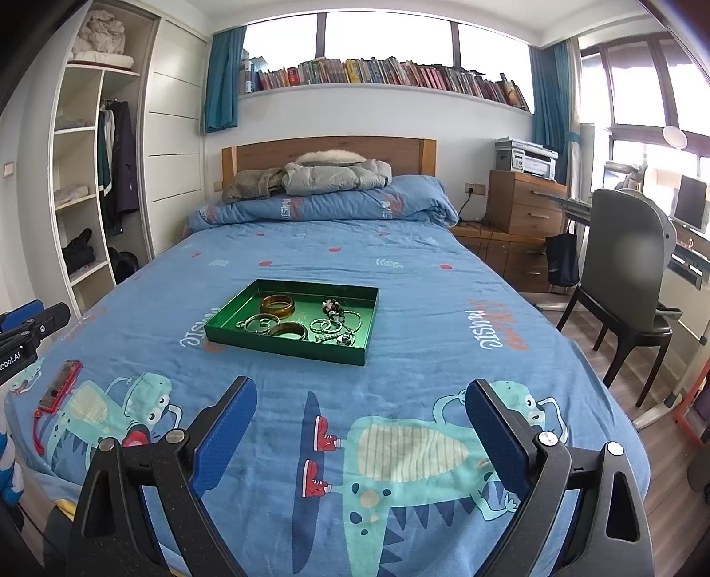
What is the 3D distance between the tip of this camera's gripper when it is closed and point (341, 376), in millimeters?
277

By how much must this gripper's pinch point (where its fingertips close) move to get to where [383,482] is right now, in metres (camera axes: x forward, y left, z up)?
(0.120, -0.022, -0.157)

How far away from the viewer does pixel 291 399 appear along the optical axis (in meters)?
0.350

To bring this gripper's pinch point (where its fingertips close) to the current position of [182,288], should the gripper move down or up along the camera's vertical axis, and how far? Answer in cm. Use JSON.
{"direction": "up", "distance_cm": 7.7}

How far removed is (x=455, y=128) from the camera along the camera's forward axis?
1623 millimetres

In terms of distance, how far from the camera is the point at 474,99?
1502mm

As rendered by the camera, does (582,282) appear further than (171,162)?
No

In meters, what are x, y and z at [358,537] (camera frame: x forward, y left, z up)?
(0.195, 0.003, -0.230)

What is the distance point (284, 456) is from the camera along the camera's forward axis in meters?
0.273

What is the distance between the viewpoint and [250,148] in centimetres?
165.8

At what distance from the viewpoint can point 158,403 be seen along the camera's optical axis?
12.38 inches

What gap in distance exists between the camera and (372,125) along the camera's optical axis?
1.638 meters

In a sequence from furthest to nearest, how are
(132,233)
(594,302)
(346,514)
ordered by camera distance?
(132,233) → (594,302) → (346,514)

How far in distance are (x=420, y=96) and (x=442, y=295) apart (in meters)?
1.726

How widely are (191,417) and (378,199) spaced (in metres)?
1.355

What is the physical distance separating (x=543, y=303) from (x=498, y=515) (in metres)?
1.878

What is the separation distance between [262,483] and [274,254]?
2.569 ft

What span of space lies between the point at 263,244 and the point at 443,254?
69.6 centimetres

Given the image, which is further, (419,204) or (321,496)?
(419,204)

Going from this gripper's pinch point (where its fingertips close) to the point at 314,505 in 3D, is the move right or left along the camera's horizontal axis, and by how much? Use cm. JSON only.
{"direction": "left", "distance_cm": 4.9}

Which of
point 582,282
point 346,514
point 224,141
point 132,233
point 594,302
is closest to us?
point 346,514

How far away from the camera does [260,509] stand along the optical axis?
0.212 meters

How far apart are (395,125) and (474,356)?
1.808 metres

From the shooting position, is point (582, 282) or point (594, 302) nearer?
point (594, 302)

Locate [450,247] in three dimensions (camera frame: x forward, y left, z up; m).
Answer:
(1.074, -0.366, 0.229)

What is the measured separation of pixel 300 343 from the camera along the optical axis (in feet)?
1.364

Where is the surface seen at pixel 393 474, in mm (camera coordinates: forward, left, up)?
(259, -35, -189)
